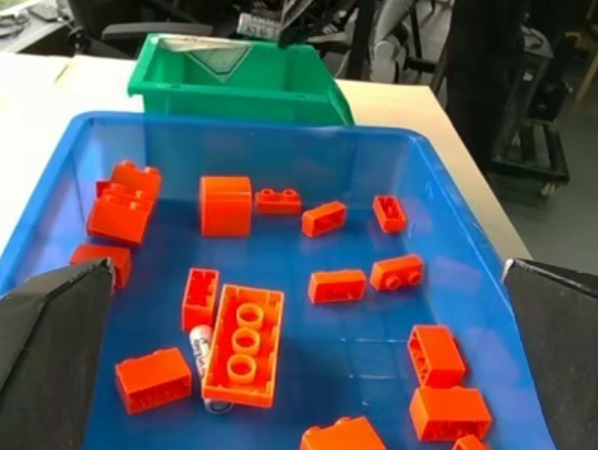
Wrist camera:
1. From where this photo was taken, how far away is the point at x=378, y=302? Use centimeters. Number only.
34.0
2. Given 100 centimeters, is the point at x=32, y=101 nearer the camera than that? True or false?
true
3. How far back from the lens is the point at x=255, y=246? Use centimeters. Number only.
37.3
4. How much more remote from the camera is the point at x=173, y=104 than the point at x=267, y=408? Use centimeters. Number only.
13.2
5. Depth of the point at x=68, y=149 from the viewer? Use centimeters. Number only.
34.3
6. what depth is the point at x=80, y=146 at
Use centimeters. Number only.
36.4
7. How long would a straight line from the point at x=378, y=302 to the point at x=267, y=408 be? Use centimeters. Number only.
10.2
